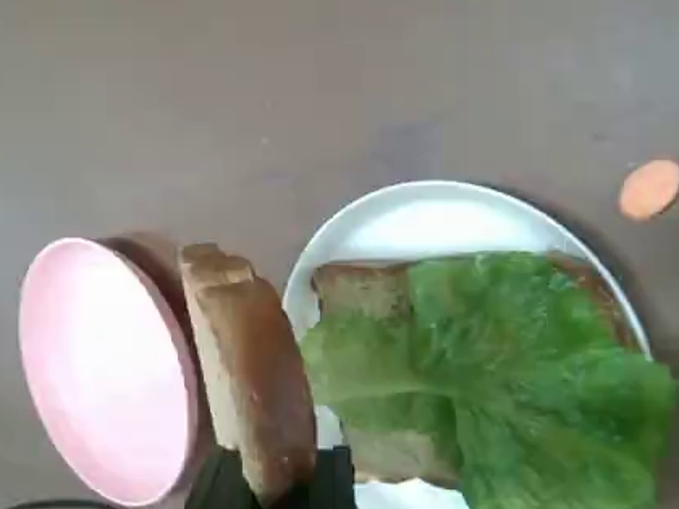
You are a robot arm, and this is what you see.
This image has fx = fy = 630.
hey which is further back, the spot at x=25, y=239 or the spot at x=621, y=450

The spot at x=25, y=239.

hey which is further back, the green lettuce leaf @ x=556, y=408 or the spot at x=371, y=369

The spot at x=371, y=369.

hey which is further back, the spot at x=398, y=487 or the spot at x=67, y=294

The spot at x=67, y=294.

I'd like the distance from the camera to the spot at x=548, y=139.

264mm.

